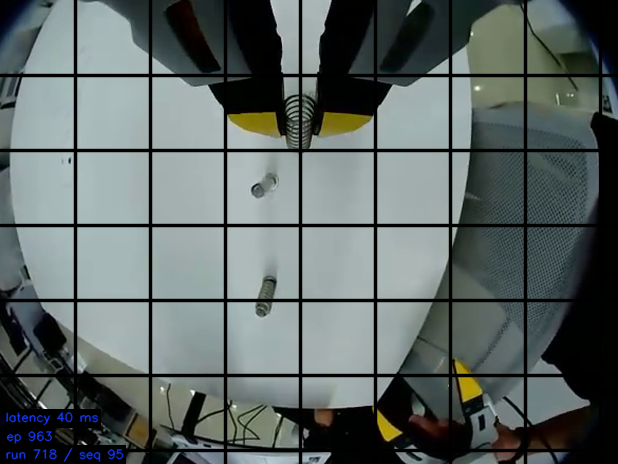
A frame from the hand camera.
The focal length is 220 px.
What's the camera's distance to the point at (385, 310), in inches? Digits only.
10.7
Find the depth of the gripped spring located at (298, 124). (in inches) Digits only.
4.3
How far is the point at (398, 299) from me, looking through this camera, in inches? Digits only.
10.5
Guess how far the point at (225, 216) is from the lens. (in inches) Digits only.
8.9
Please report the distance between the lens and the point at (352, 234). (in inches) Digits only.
9.3
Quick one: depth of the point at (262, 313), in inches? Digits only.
7.8
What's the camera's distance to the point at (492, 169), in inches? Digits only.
7.8
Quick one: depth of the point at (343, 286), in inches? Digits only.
10.1
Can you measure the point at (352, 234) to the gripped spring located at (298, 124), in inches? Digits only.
5.8
